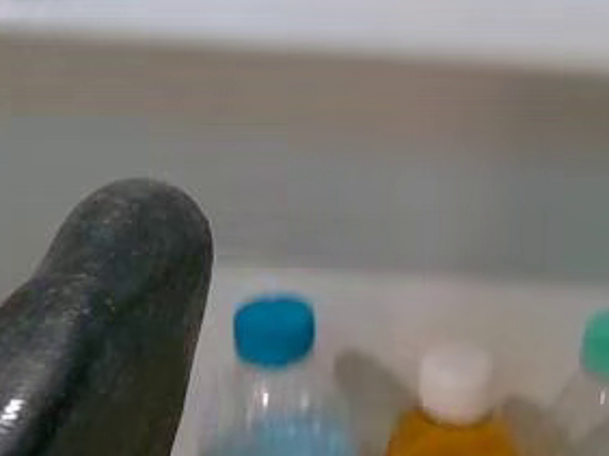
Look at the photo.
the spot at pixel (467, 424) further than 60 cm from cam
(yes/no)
No.
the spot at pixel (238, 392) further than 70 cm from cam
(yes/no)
No.
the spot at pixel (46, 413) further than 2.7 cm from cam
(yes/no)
Yes.
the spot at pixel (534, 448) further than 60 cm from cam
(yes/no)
No.
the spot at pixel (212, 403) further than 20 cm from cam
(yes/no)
Yes.
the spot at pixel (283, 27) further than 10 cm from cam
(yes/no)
Yes.
